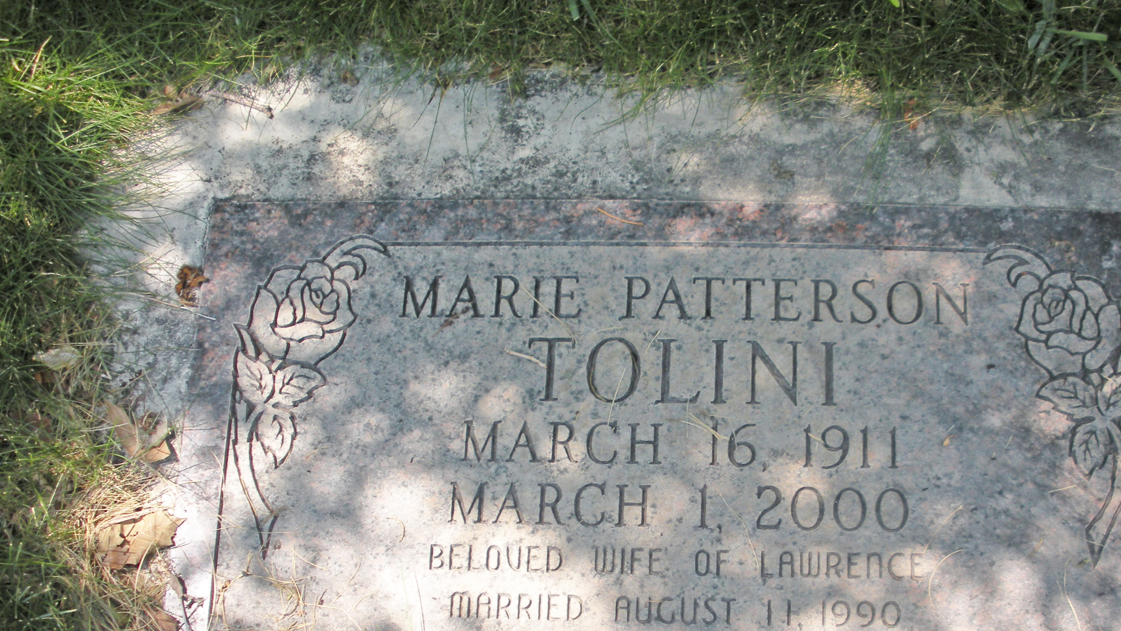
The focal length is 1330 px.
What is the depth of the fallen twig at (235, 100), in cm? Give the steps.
Edges: (206, 90), (274, 115)
True size ≈ 4.7 cm
Size in pixels = √((274 − 206)² + (115 − 90)²) = 72 px
Depth = focal length × true size / size in pixels = 1330 × 4.7 / 72 = 86.8 cm
